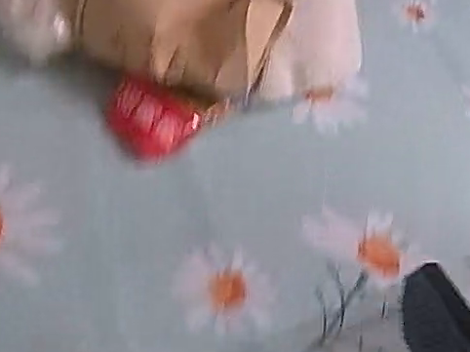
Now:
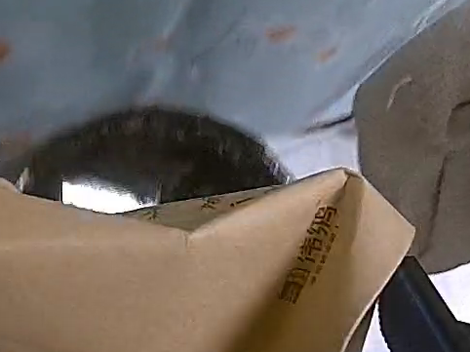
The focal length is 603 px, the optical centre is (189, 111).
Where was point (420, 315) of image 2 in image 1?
on the gripper
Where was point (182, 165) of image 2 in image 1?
out of view
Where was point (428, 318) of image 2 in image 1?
on the gripper
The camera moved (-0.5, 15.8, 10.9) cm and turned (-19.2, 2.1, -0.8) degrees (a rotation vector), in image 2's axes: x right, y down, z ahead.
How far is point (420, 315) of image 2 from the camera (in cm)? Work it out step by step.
Same point in image 1: it moves with the camera, so can't triangulate
Depth by eye ~ 9.0 cm
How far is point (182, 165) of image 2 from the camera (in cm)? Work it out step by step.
Same point in image 1: out of view, so can't triangulate
Depth by eye ~ 45.8 cm
